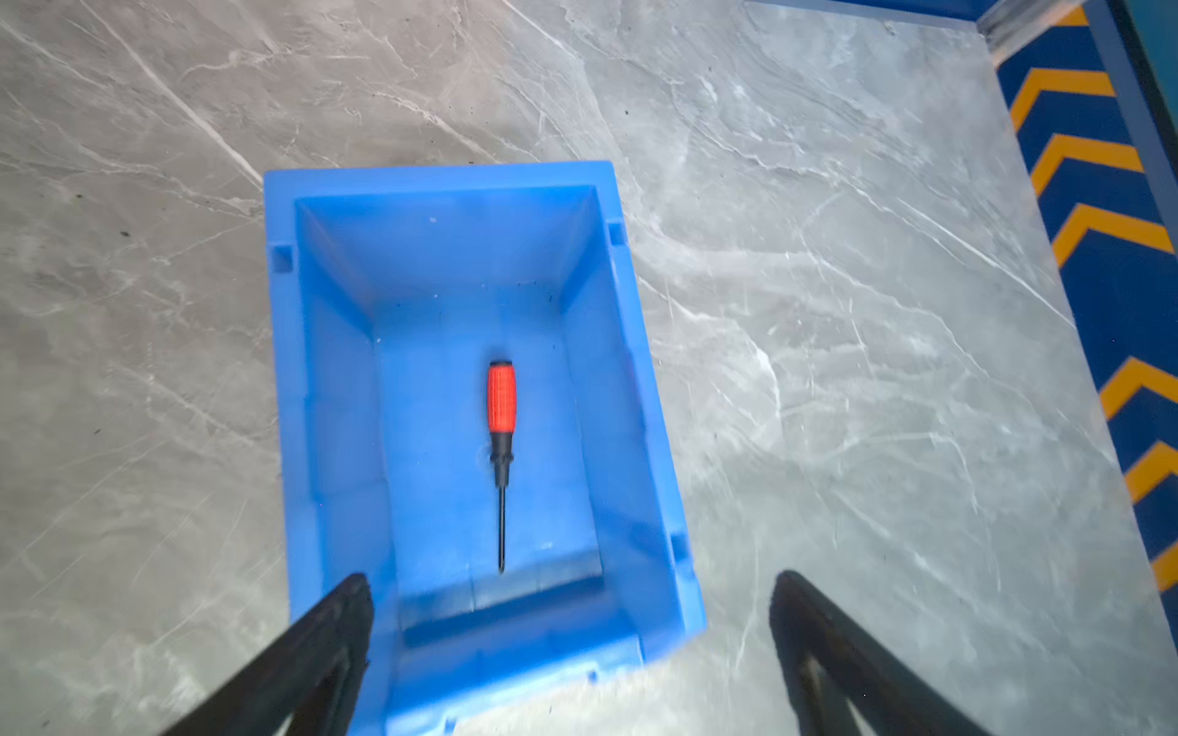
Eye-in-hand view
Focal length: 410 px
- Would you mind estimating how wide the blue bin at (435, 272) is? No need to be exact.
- Approx. 0.15 m
